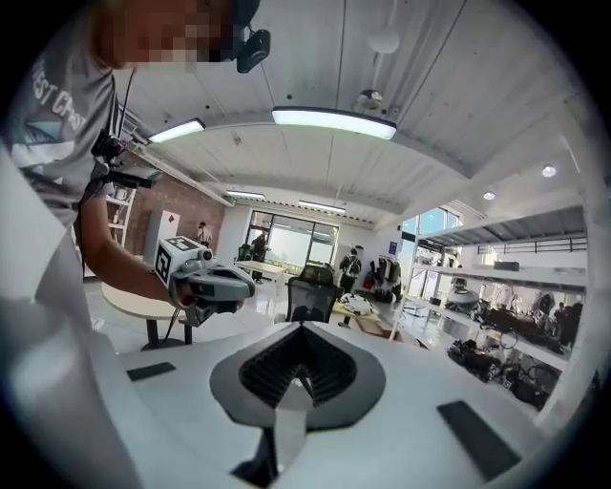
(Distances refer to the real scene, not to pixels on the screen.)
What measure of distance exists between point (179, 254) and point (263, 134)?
2810 mm

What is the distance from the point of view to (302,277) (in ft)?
4.997

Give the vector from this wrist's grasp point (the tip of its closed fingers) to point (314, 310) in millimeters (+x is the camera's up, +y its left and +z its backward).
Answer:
(-625, -179, -1346)

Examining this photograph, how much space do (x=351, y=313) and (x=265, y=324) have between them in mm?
1595

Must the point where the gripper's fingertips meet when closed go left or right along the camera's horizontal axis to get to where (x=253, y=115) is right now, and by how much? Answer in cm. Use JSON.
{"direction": "left", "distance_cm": 62.1}

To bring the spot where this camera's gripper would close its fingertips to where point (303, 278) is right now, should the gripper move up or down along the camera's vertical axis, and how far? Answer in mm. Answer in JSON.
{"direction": "down", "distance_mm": 284}

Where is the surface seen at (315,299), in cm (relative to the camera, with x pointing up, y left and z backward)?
(-55.4, -18.1, -146.7)

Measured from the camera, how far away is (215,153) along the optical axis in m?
2.840

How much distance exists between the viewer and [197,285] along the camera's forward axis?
0.205 meters

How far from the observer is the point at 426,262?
69.83 inches

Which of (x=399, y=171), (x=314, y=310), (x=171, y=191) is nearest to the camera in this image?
(x=314, y=310)

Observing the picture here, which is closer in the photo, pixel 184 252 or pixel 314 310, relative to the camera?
pixel 184 252

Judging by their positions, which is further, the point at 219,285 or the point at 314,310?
the point at 314,310

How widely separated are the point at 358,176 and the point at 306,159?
46.02 inches

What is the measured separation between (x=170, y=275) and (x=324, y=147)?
110.90 inches

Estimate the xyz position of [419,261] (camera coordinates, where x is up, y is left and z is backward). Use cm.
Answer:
(-22.3, -188.2, -185.7)

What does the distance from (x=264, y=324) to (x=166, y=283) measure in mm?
2625

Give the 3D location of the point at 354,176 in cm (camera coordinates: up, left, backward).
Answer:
(156.0, -124.3, -288.8)

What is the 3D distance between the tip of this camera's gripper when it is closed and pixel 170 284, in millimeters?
231

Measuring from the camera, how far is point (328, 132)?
6.117ft

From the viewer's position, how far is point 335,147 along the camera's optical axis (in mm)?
2175

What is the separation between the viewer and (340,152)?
2264mm

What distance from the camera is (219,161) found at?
3.251 meters

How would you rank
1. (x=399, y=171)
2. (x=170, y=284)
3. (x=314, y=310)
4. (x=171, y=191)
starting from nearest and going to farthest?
(x=170, y=284) → (x=314, y=310) → (x=399, y=171) → (x=171, y=191)

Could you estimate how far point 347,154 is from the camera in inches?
88.99

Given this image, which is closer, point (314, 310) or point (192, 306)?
point (192, 306)

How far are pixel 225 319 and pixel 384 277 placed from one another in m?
6.183
